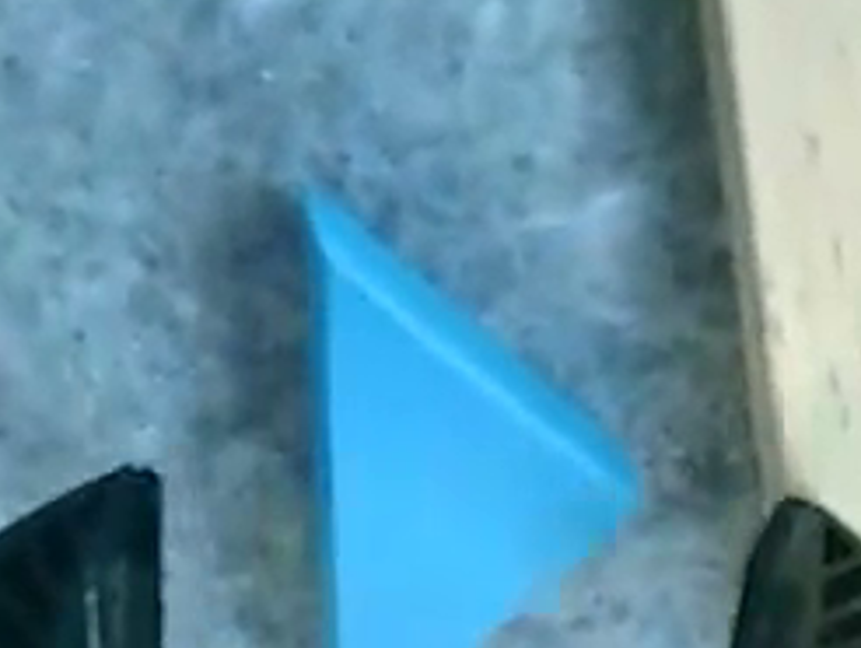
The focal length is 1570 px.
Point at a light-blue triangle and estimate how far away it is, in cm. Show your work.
Position in the image: (470, 485)
Edges: (320, 473), (628, 460)
Apparent span = √((628 − 320)² + (473 − 460)²) = 308 px
Actual span ≈ 2.3 cm
Depth = focal length × actual span / apparent span = 1570 × 2.3 / 308 = 11.7 cm
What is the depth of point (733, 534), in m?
0.127
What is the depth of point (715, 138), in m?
0.113
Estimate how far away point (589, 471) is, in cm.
11.4
